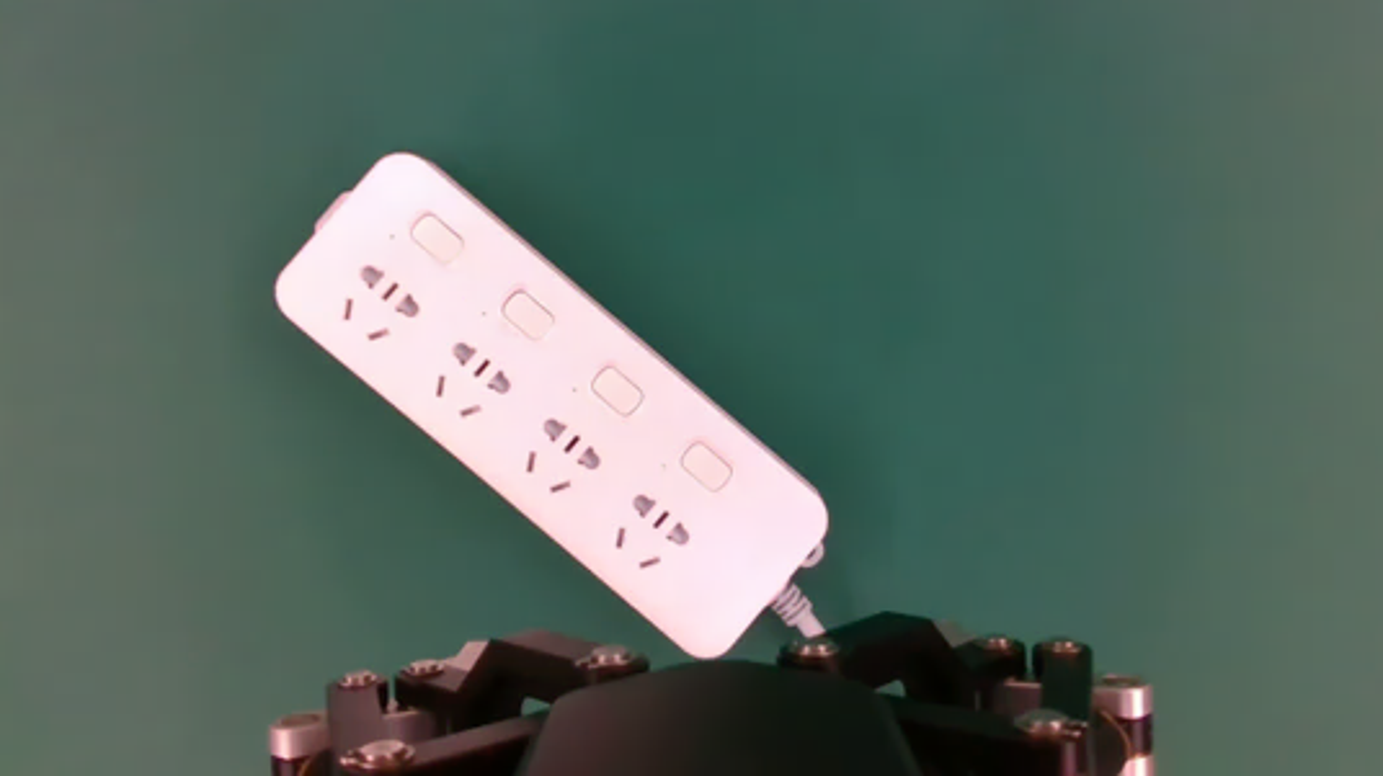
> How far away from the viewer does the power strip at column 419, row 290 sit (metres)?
0.420 m.
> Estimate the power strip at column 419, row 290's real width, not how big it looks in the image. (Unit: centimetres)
7.5 cm.
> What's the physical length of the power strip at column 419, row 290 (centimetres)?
21.0 cm.
